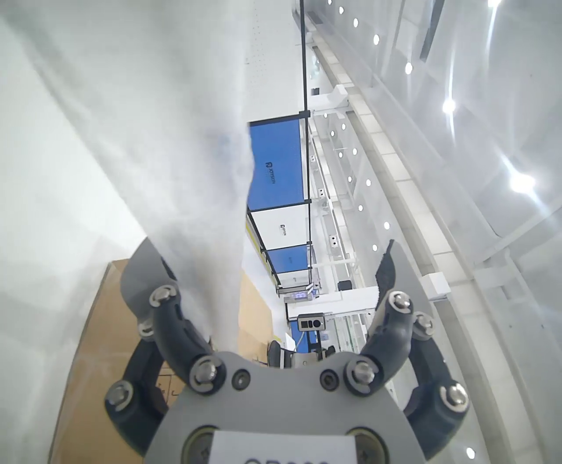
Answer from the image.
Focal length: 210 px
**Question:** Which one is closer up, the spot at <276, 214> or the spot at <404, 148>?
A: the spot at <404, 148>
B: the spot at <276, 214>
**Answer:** B

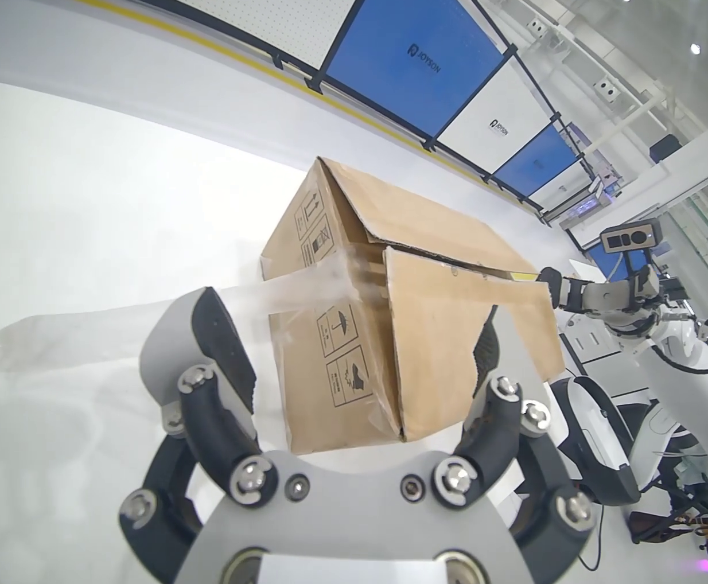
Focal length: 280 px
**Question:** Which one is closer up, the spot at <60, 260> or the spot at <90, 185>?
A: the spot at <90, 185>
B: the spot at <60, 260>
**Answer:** B

